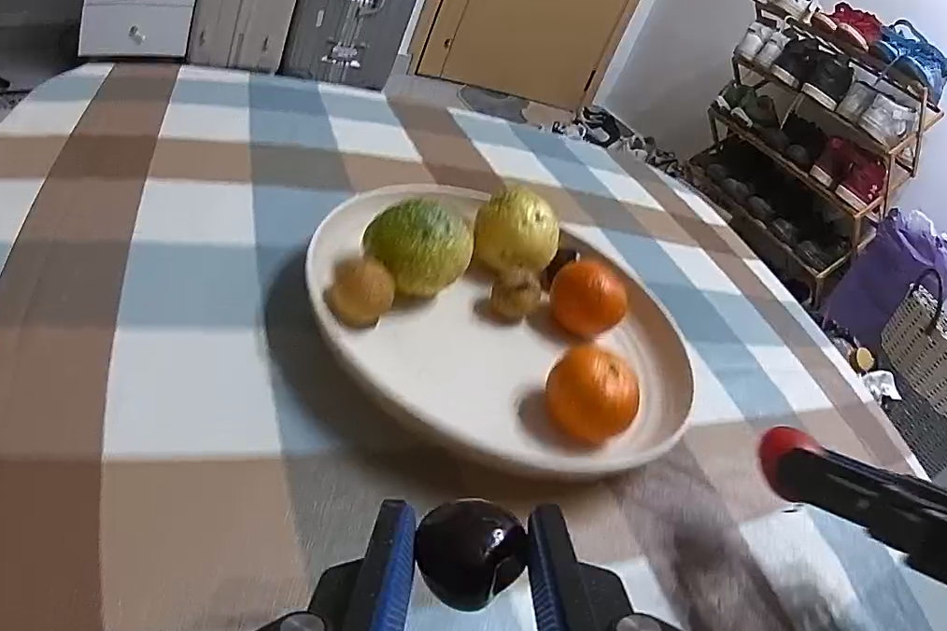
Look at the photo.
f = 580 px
Query: Image-space vertical direction needed to move the dark purple fruit at (470,553) onto the cream plate at (449,384): up or down?
Result: Up.
Query: To get to the dark purple fruit at (470,553), which way along the depth axis does the cream plate at (449,384) move, closer to the camera or farther from it?
Result: Closer.
Query: Is the dark purple fruit at (470,553) too broad to fit between fingers with a 4.2 centimetres opening? Yes or no?
Result: No.
